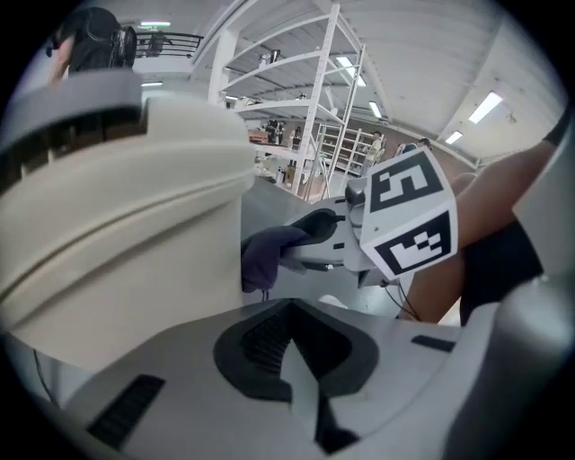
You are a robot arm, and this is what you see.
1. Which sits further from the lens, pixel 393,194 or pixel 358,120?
Pixel 358,120.
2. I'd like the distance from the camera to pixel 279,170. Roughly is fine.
162 cm.
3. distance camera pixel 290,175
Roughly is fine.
145 cm.
